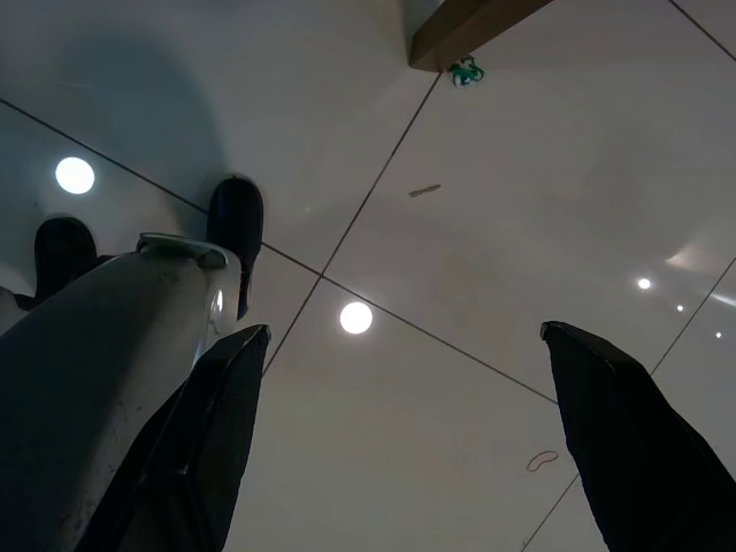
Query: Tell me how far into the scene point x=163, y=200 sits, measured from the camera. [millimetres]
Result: Estimated at 590 millimetres.
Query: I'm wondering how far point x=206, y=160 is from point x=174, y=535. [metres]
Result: Around 0.57 metres.
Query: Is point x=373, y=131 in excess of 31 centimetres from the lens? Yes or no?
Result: yes
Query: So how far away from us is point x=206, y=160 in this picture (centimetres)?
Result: Maybe 58 centimetres.
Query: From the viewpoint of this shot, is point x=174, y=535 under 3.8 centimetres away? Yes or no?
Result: no
